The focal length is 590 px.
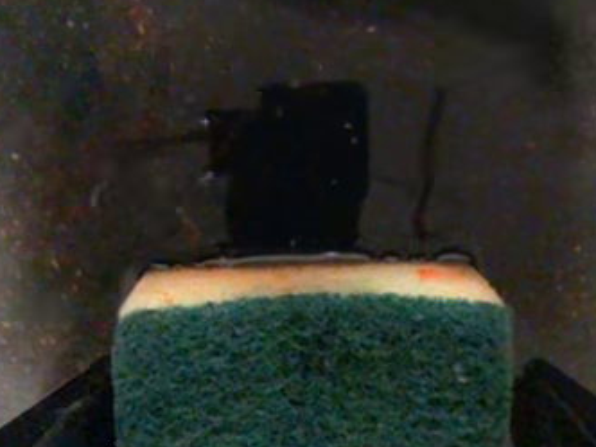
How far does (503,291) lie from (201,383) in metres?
0.061

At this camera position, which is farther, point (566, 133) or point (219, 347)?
point (566, 133)

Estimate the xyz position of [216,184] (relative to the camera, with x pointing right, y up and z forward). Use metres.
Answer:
(-0.015, 0.007, 0.105)

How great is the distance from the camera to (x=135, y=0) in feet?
0.330

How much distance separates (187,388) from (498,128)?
0.070m

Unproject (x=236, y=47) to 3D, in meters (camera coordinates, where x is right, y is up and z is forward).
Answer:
(-0.011, 0.031, 0.102)

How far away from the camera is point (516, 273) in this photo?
110mm

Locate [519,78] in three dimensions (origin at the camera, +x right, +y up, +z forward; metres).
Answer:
(0.041, 0.027, 0.105)

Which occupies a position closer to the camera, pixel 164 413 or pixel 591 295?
pixel 164 413

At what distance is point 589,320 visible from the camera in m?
0.112

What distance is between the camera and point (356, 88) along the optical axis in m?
0.104

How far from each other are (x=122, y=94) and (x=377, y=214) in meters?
0.050

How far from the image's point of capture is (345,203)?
0.107 meters

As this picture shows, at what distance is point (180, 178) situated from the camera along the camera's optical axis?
0.345 feet

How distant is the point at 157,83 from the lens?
103mm

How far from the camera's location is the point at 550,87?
0.105 meters

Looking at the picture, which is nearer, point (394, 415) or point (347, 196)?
point (394, 415)

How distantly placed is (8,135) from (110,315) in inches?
1.43

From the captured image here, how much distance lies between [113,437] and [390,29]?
0.080 metres

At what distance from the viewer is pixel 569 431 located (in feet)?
0.250

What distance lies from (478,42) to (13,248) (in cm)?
9.1
